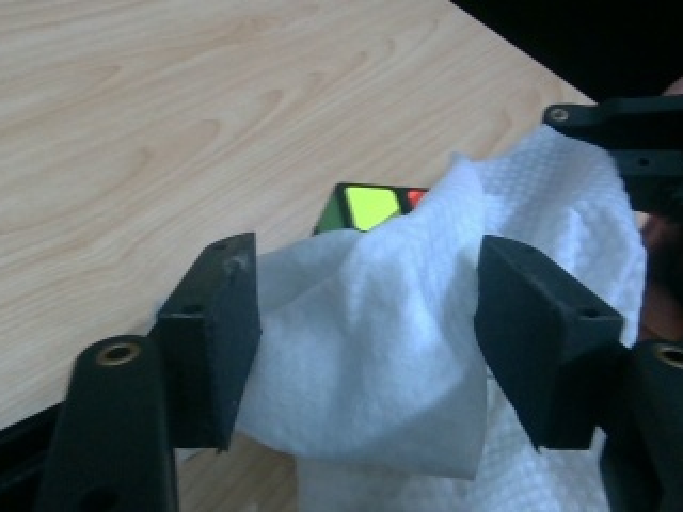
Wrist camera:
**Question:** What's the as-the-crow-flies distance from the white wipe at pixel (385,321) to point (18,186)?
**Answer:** 18.8 cm

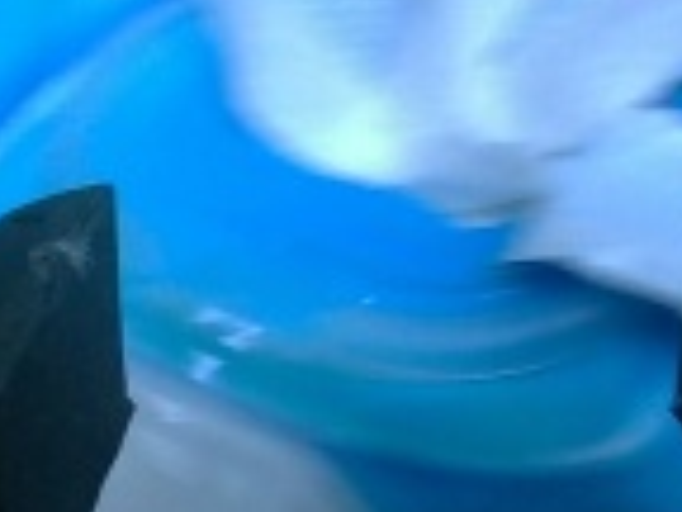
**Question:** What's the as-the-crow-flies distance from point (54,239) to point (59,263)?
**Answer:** 0.5 cm

